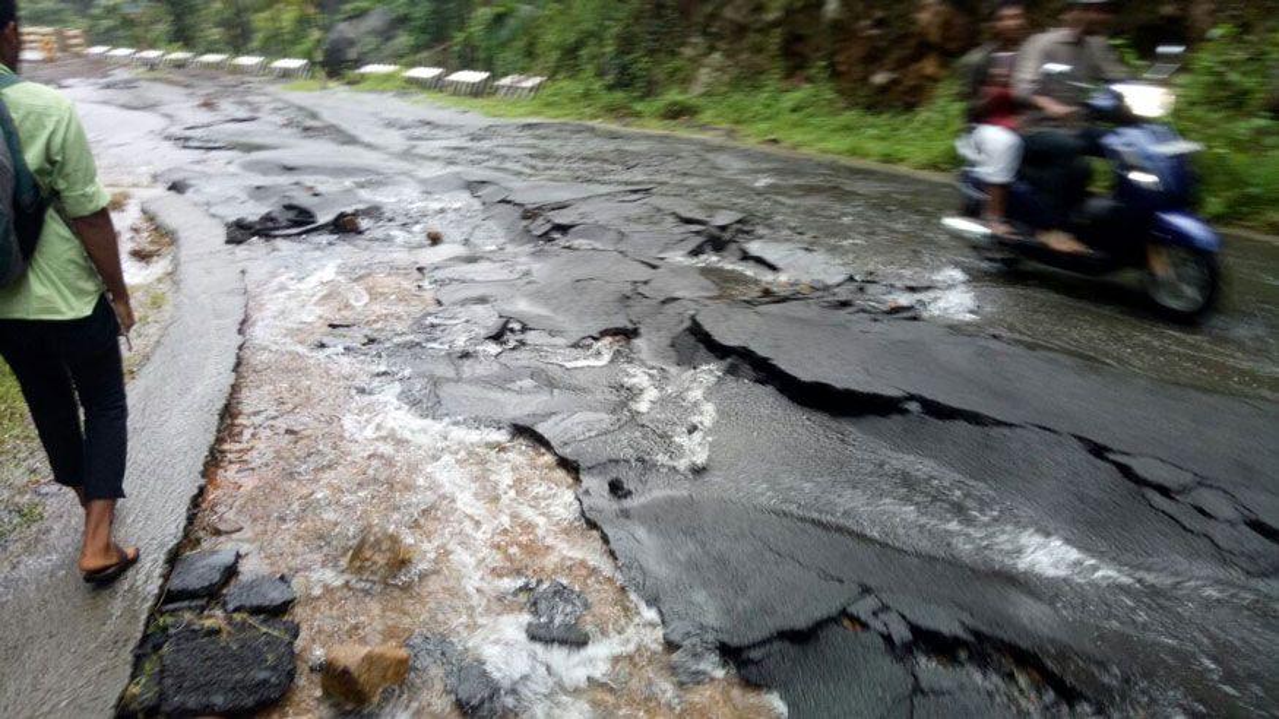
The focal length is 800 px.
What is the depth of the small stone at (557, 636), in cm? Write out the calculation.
Edge pixels: (525, 631), (589, 636)
True size ≈ 20.4 cm
Size in the image = √((589 - 525)² + (636 - 631)²) = 64 px
Depth = focal length · true size / size in the image = 800 · 20.4 / 64 = 255.0 cm
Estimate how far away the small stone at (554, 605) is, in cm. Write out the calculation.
Edge pixels: (528, 603), (588, 603)
True size ≈ 20.0 cm
Size in the image = 588 - 528 = 60 px
Depth = focal length · true size / size in the image = 800 · 20.0 / 60 = 266.7 cm
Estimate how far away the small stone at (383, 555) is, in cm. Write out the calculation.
Edge pixels: (348, 556), (413, 556)
True size ≈ 22.9 cm
Size in the image = 413 - 348 = 65 px
Depth = focal length · true size / size in the image = 800 · 22.9 / 65 = 281.8 cm
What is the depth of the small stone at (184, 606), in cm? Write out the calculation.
Edge pixels: (159, 607), (208, 603)
True size ≈ 15.8 cm
Size in the image = √((208 - 159)² + (607 - 603)²) = 49 px
Depth = focal length · true size / size in the image = 800 · 15.8 / 49 = 258.0 cm
